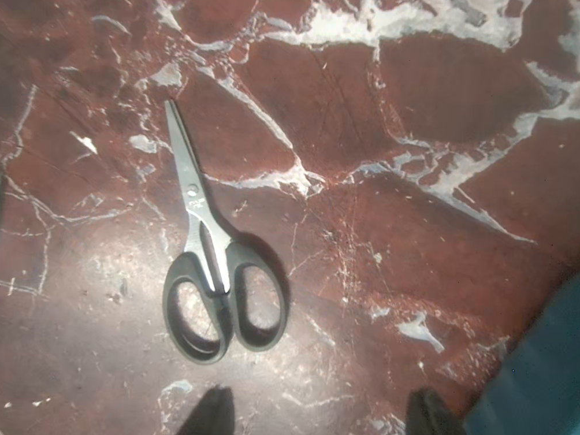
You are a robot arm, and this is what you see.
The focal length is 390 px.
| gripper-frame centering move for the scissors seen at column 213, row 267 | left: 2.0 inches; down: 1.0 inches |
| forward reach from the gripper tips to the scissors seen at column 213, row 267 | 3.4 inches |
